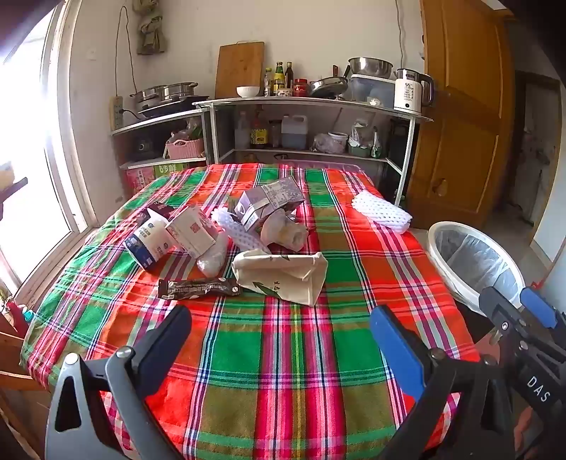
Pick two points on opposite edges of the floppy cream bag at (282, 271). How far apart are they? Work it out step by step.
True size ≈ 9.6 cm
Edge pixels: (233, 260), (324, 281)
Size in the image = √((324 - 233)² + (281 - 260)²) = 93 px
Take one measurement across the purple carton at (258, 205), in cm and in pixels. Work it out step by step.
True size ≈ 8.1 cm
Edge pixels: (237, 217), (297, 185)
Size in the image = √((297 - 237)² + (217 - 185)²) = 68 px
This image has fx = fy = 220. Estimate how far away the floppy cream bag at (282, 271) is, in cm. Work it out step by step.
Distance from the camera = focal length · true size / size in the image = 220 · 9.6 / 93 = 22.7 cm
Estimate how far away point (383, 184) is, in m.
1.315
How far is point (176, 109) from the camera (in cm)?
88.9
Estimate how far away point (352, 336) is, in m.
0.180
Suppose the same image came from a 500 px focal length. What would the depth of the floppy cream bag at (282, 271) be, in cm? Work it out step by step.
Distance from the camera = focal length · true size / size in the image = 500 · 9.6 / 93 = 51.6 cm
